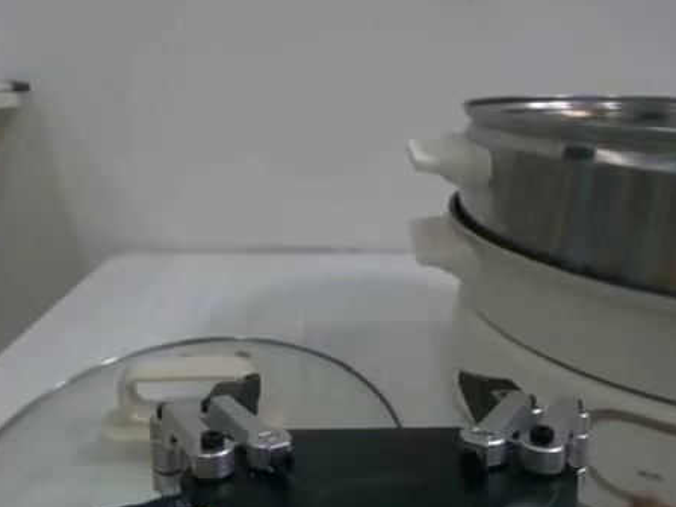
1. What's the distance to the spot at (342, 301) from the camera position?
546 millimetres
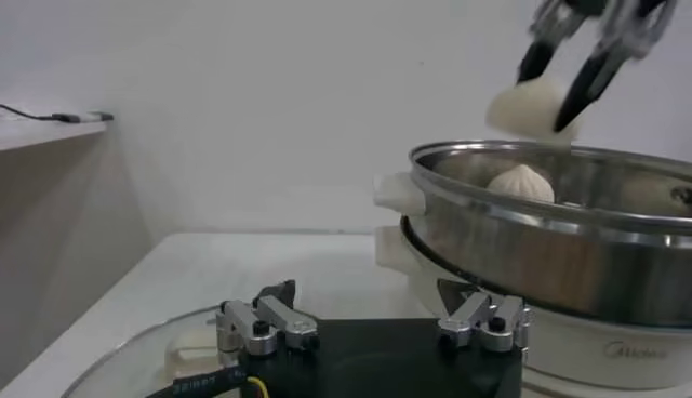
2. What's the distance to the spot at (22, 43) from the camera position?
578 millimetres
